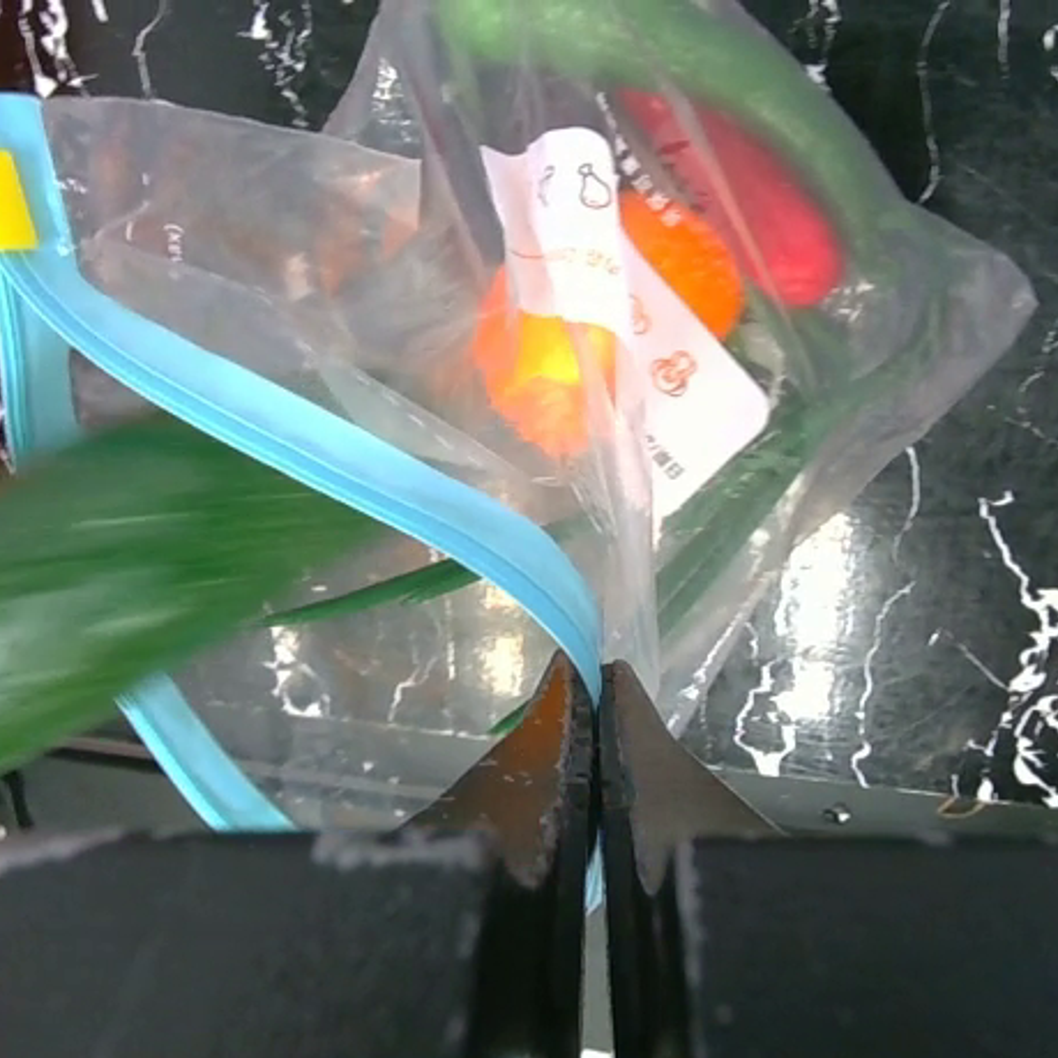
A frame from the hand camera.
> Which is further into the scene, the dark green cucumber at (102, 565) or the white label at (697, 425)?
the white label
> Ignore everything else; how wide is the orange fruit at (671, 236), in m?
about 0.022 m
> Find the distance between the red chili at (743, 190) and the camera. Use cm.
about 29.8 cm
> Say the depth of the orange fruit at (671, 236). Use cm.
about 30.4 cm
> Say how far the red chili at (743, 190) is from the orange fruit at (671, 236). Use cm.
about 2.7 cm
